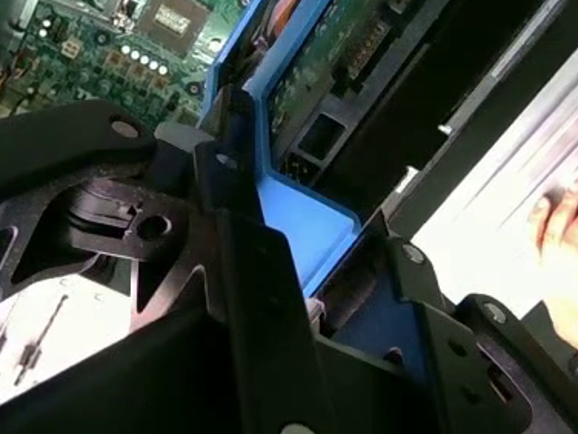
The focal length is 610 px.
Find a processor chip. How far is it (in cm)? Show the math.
Position in the image: (172, 17)
Edges: (146, 7), (199, 33)
Size in the image = sqrt((199 - 146)^2 + (33 - 7)^2) = 59 px
Actual size ≈ 4.0 cm
Distance from the camera = focal length * actual size / size in the image = 610 * 4.0 / 59 = 41.4 cm
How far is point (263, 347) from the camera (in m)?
0.08
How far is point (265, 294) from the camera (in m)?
0.08
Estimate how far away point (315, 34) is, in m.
0.14
